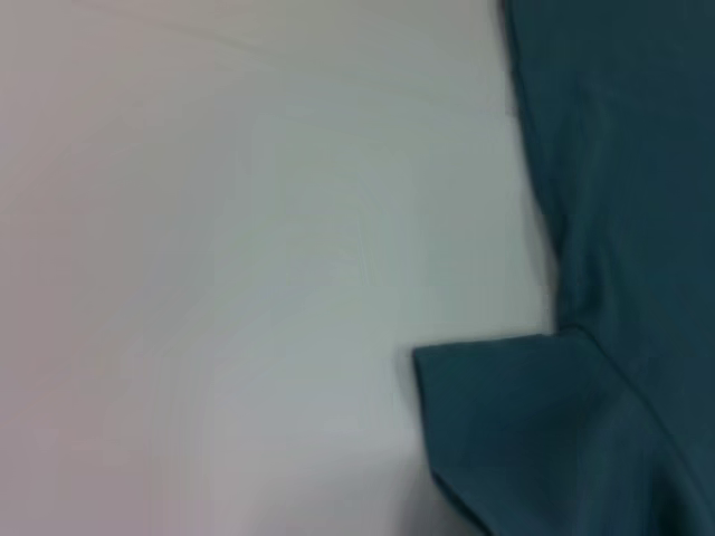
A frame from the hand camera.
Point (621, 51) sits 457mm from the camera.
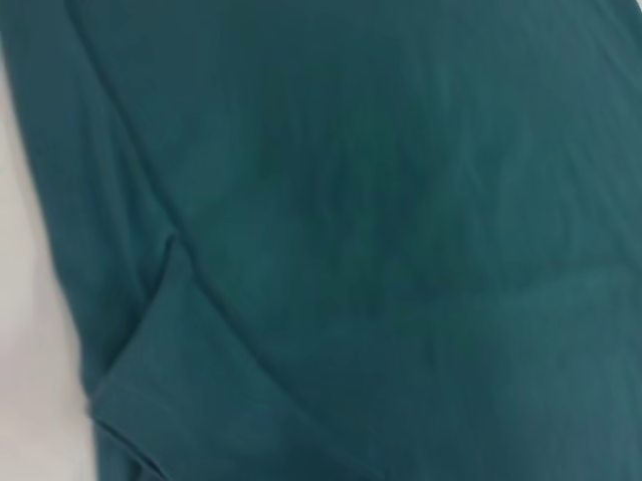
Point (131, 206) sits 247mm from the camera.
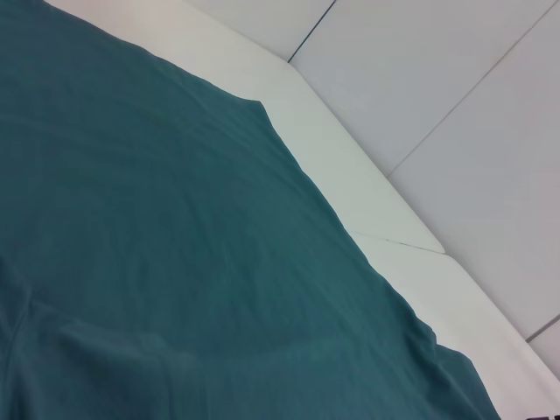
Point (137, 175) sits 441mm from the camera.
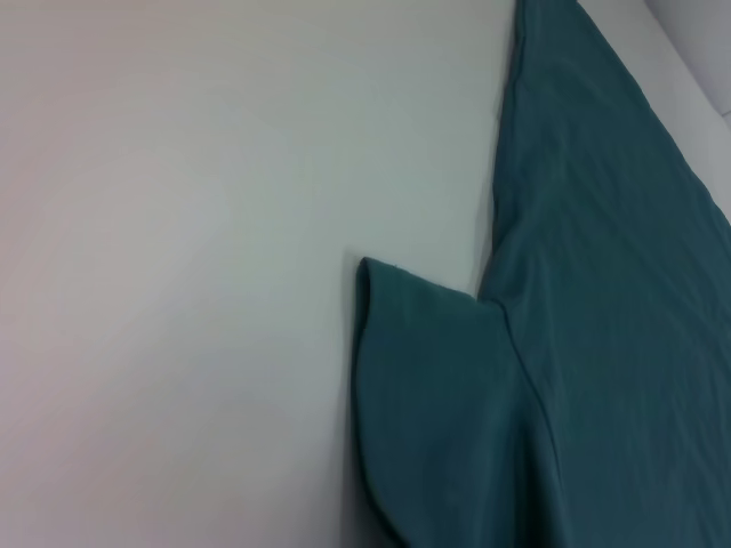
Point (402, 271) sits 269mm from the camera.
